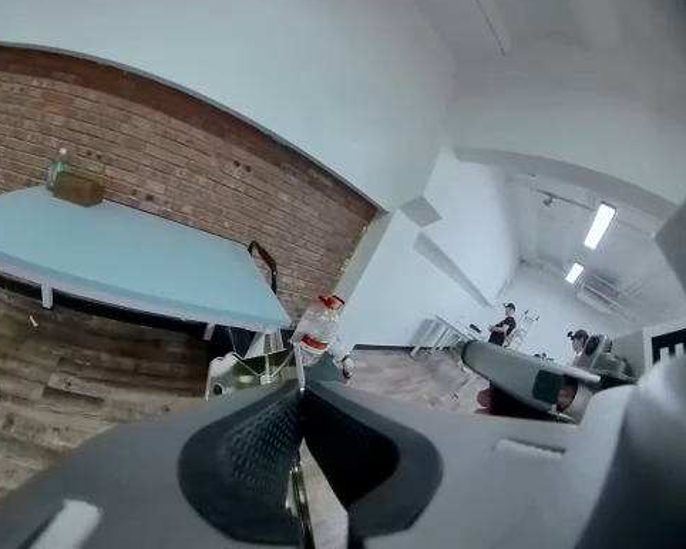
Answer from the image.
(1) What is the distance between the spot at (145, 400) and the spot at (423, 327), measured point to point?
[A] 156.1 cm
[B] 332.3 cm
Solution: B
(2) Is the spot at (369, 94) more than 210 cm from where the picture was taken?
[A] Yes
[B] No
Solution: B
(3) Quick sanity check: the spot at (323, 376) more than 94 cm out from the camera?
[A] Yes
[B] No
Solution: A
(4) Pick the farther one: the light blue table located at (101, 255) or the spot at (145, 400).
[A] the light blue table located at (101, 255)
[B] the spot at (145, 400)
Solution: B
(5) How far off is the spot at (423, 327) from whoever took this picture?
[A] 95.6 cm
[B] 175.0 cm
[C] 320.4 cm
Solution: C
(6) Compute the depth of the spot at (357, 423) in camera coordinates.
[A] 14.8 cm
[B] 7.1 cm
Solution: B
(7) Camera-to-spot at (236, 370) range?
[A] 11.4 cm
[B] 6.4 cm
Solution: A
